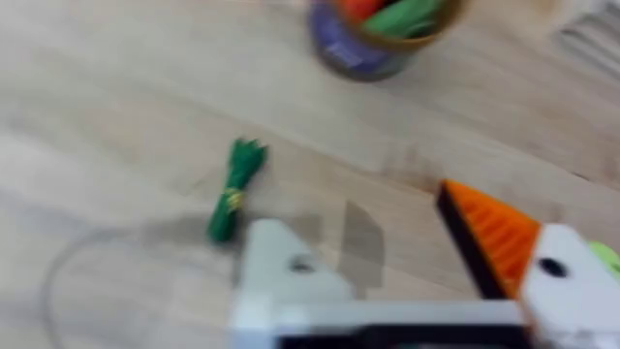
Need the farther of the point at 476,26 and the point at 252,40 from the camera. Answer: the point at 476,26
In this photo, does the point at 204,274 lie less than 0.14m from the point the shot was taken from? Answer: no
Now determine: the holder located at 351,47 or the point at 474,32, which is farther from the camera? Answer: the point at 474,32
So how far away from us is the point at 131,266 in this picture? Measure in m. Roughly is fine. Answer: 0.32m
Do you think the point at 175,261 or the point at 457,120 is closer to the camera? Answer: the point at 175,261
